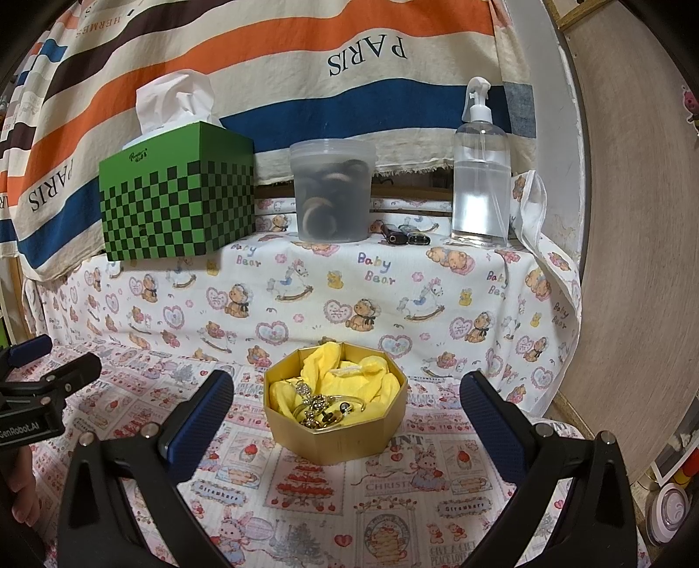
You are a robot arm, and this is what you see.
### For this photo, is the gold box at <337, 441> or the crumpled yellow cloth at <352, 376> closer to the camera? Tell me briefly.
It's the gold box.

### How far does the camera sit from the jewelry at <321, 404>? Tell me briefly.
21.5cm or so.

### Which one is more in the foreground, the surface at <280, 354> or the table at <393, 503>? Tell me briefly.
Going with the table at <393, 503>.

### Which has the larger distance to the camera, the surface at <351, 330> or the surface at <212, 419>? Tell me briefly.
The surface at <351, 330> is the farther one.

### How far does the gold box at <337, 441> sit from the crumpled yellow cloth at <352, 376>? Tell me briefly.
It comes to 8.6cm.

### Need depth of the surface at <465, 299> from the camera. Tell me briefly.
Estimated at 24.9cm.

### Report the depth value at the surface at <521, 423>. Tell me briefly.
I'd estimate 6.3cm.

